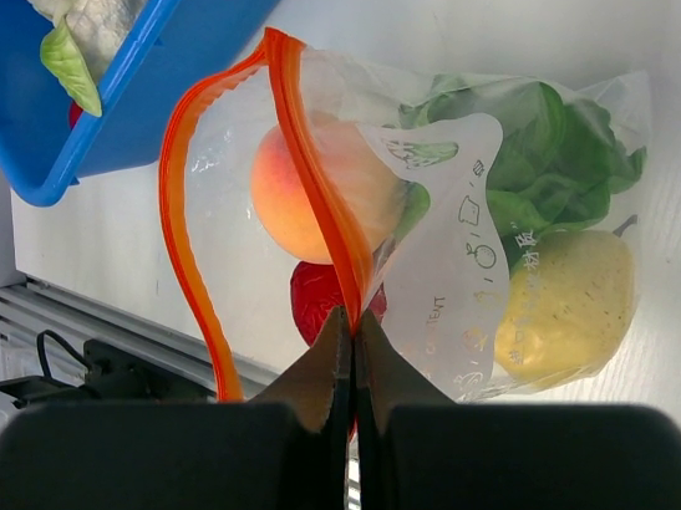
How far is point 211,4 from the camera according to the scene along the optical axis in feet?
1.112

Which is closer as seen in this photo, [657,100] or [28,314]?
[657,100]

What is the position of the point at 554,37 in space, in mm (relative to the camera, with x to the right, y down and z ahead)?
(138, -140, 306)

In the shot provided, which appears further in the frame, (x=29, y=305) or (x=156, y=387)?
(x=29, y=305)

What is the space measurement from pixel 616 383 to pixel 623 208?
0.393 feet

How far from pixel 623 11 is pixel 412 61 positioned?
0.137 meters

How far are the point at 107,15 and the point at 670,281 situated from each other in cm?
41.7

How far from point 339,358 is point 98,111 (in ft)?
1.053

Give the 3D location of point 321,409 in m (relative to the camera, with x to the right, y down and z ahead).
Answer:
(-0.003, 0.024, 0.075)

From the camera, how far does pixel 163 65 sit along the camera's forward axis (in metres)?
0.360

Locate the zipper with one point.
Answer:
(313,188)

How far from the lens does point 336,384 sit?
0.289 ft

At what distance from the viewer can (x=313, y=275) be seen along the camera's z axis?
260mm

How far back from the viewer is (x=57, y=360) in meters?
0.667

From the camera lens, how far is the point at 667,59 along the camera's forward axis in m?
0.278

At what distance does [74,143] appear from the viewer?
1.217ft

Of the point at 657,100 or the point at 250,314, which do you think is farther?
the point at 250,314

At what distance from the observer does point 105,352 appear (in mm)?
598
